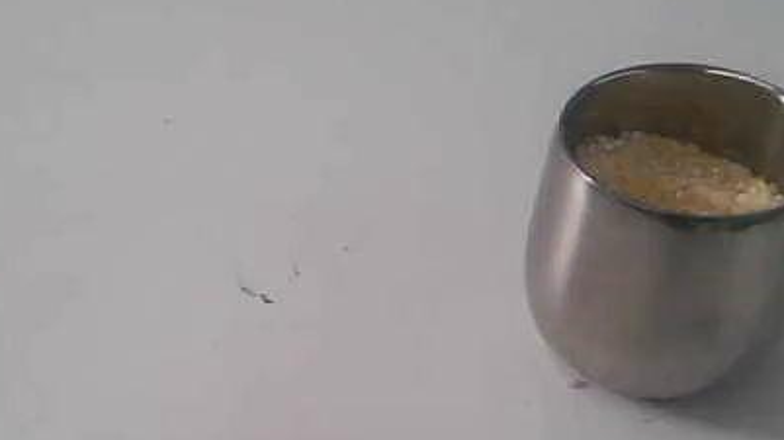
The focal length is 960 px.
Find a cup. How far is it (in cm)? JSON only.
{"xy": [675, 231], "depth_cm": 22.2}
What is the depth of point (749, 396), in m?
0.28
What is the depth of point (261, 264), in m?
0.33
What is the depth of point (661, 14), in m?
0.42
